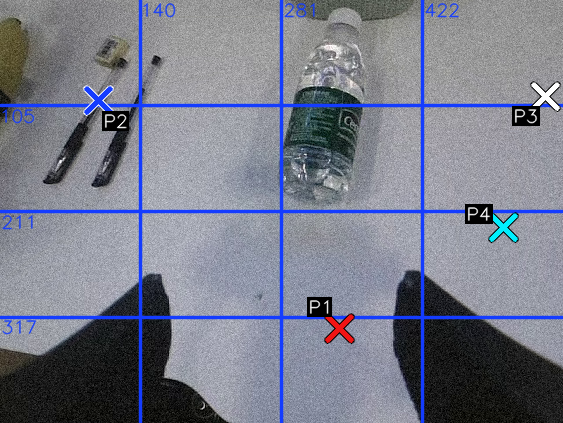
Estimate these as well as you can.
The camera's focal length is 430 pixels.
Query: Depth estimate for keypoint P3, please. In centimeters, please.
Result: 37.9 centimeters
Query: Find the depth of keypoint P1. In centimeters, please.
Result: 34.3 centimeters
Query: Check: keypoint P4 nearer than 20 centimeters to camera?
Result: no
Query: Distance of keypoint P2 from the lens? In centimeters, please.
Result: 44.7 centimeters
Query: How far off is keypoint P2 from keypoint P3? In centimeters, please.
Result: 42.4 centimeters
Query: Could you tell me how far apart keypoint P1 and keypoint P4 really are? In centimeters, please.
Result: 15.4 centimeters
